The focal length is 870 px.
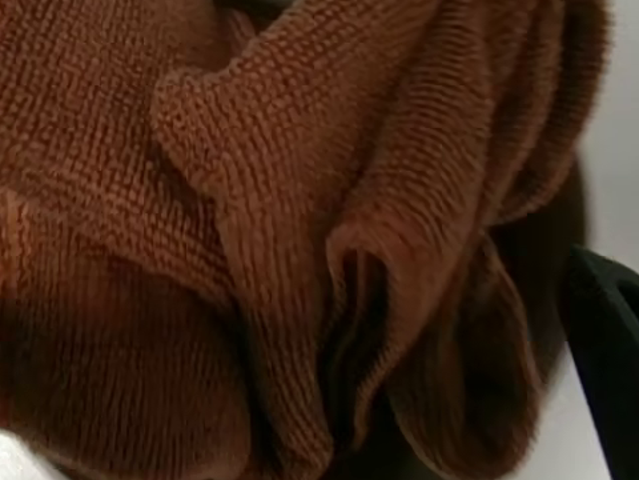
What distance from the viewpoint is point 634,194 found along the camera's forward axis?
0.24 metres

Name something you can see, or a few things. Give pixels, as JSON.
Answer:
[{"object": "towel", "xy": [253, 216]}]

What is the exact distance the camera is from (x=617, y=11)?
0.24m

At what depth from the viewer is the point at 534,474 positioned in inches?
9.22

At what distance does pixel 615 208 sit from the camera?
242 mm
